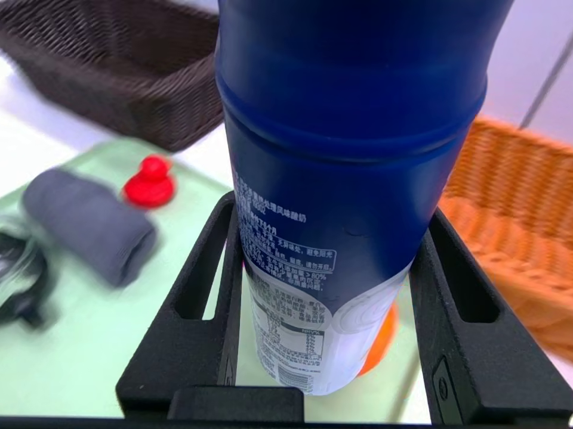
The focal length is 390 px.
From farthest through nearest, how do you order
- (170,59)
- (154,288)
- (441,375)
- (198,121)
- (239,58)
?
1. (170,59)
2. (198,121)
3. (154,288)
4. (441,375)
5. (239,58)

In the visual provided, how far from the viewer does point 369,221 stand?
9.7 cm

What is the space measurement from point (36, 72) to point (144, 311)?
0.308 meters

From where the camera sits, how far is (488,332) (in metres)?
0.098

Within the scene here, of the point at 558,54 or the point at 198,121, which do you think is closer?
the point at 558,54

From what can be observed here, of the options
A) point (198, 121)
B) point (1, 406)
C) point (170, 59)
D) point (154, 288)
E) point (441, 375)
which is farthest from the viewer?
point (170, 59)

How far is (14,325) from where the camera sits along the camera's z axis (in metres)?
0.276

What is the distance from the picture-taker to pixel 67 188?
0.308 metres

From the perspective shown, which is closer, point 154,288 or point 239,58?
point 239,58

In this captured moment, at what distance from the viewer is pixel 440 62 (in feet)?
0.227

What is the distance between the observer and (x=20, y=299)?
0.248m

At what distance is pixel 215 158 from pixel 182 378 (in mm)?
376

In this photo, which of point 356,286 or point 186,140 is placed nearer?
point 356,286

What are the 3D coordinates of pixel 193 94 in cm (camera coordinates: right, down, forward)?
(-9.5, -12.3, 39.5)

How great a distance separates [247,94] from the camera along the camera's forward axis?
8.3cm

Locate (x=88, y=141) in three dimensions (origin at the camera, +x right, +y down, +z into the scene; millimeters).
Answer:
(-229, -84, 445)

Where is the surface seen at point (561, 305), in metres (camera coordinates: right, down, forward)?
(0.163, 0.054, 0.228)

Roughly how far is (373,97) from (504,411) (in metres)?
0.072

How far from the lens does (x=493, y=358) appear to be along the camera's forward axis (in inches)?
3.62

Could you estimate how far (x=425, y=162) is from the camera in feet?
0.280

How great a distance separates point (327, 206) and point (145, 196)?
11.90 inches

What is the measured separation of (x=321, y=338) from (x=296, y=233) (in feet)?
0.186

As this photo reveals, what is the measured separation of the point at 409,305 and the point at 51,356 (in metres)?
0.267
